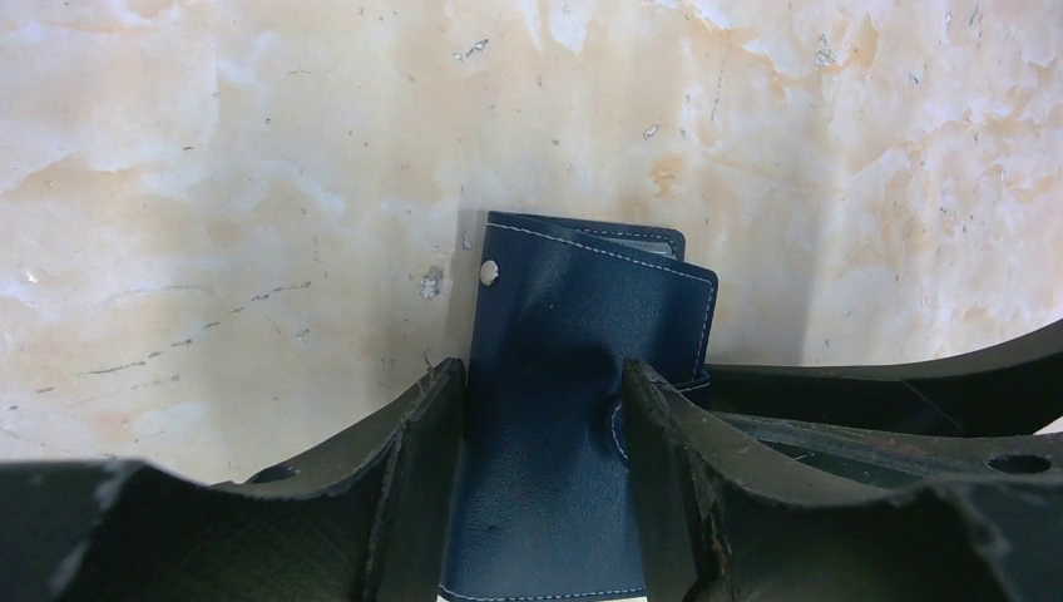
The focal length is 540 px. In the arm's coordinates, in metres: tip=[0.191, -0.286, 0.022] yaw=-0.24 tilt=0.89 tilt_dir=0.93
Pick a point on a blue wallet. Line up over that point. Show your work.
Blue wallet: at (592, 300)
Where the gripper would land: (540, 371)
Error right in the image ~ 0.012 m
Error up in the image ~ 0.019 m
Image right, in the arm's axes = (cos(yaw), sin(yaw)) = (cos(-0.24), sin(-0.24)) = (0.971, -0.238)
Image up, in the arm's axes = (-sin(yaw), cos(yaw)) = (0.238, 0.971)
Move = error right * image right + error up * image up = 0.012 * (0.971, -0.238) + 0.019 * (0.238, 0.971) = (0.016, 0.016) m
Target = tip + move = (0.191, -0.286) + (0.016, 0.016) = (0.207, -0.270) m
Distance to move = sqrt(0.016**2 + 0.016**2) = 0.023 m
Lined up to begin with (within 0.02 m)? 0.023 >= 0.02, so no
